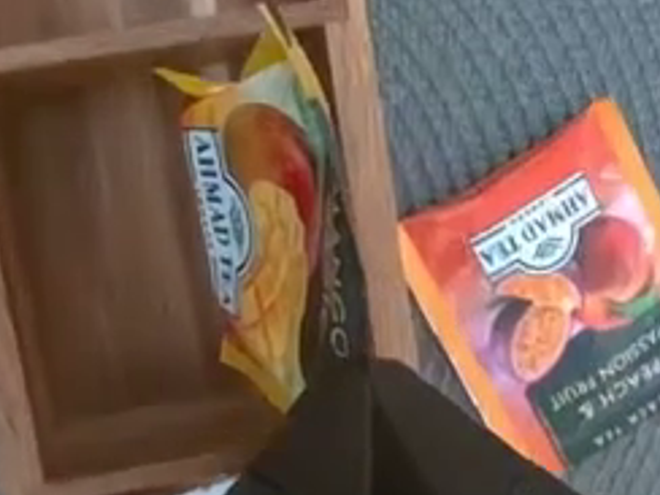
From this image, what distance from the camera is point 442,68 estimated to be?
209mm

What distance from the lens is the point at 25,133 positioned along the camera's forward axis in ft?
0.597

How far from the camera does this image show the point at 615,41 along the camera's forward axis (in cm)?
21.7

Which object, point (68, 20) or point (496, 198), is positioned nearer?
point (68, 20)

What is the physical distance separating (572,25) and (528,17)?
0.011 metres

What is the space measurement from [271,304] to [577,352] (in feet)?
0.317

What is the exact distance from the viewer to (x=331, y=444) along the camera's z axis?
7.9 centimetres

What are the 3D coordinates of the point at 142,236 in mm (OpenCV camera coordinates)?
(-42, -2, 192)

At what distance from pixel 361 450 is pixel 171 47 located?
95mm

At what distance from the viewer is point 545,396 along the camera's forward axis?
21.7 cm

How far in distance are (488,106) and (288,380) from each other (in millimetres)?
93

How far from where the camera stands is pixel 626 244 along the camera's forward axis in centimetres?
21.7

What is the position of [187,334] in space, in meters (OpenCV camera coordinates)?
(-0.032, 0.019, 0.195)

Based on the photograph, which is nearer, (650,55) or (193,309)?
(193,309)

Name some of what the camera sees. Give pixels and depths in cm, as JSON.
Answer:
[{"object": "sachet", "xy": [269, 217], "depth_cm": 15.1}]

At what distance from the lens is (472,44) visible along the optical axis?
0.210 metres

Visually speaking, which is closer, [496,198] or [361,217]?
[361,217]

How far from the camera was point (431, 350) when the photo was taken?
0.701ft
